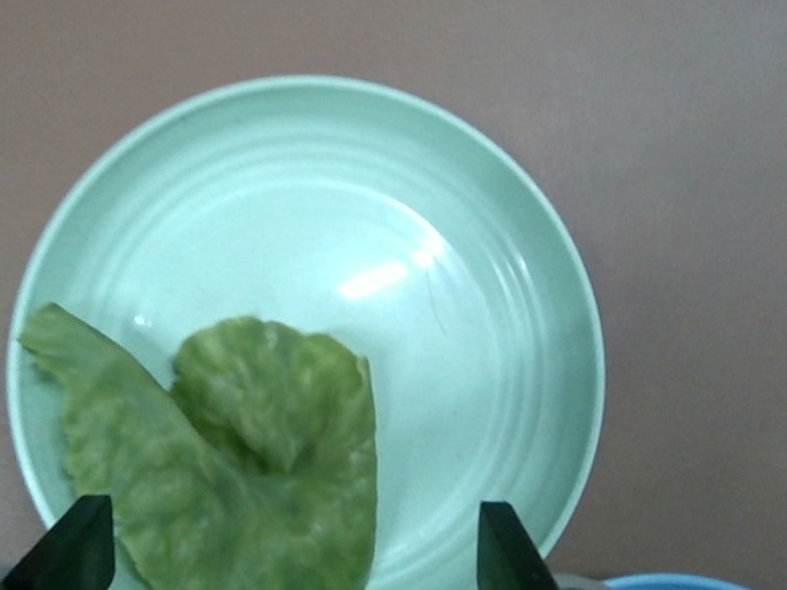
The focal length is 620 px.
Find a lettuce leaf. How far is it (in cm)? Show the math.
Position in the image: (239, 472)
Endpoints: (71, 477), (375, 497)
Span in pixels = √((375 − 71)² + (497 − 477)²) = 305 px
True span ≈ 10.4 cm
Depth = focal length × true span ÷ span in pixels = 620 × 10.4 ÷ 305 = 21.1 cm
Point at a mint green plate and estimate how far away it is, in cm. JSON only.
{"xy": [339, 207], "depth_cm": 24.8}
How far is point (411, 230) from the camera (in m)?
0.250
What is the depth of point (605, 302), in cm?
25.9
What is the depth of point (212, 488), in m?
0.213
